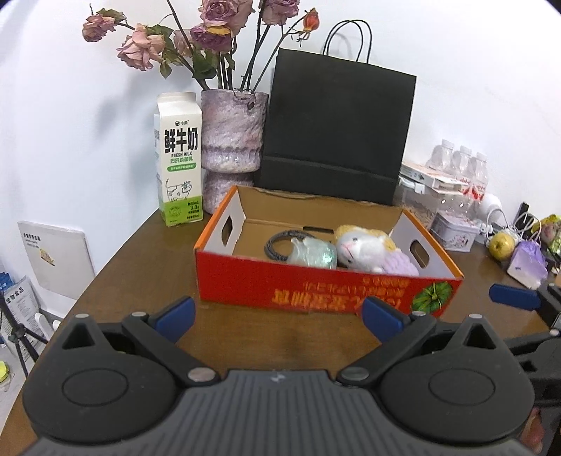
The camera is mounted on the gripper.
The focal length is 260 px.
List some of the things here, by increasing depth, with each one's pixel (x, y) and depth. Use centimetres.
dried pink rose: [137, 52]; 24.9 cm
red cardboard box: [233, 267]; 26.0 cm
dried pink rose: [239, 21]; 26.6 cm
dried pink rose: [202, 38]; 27.0 cm
white plush toy: [358, 248]; 30.1 cm
dried pink rose: [179, 42]; 35.4 cm
milk carton: [177, 121]; 36.2 cm
black coiled hose: [269, 251]; 38.7 cm
stone flower vase: [233, 122]; 39.4 cm
black paper bag: [335, 127]; 41.0 cm
clear plastic bottle: [476, 170]; 49.2 cm
clear plastic bottle: [440, 159]; 50.2 cm
clear plastic bottle: [460, 205]; 52.2 cm

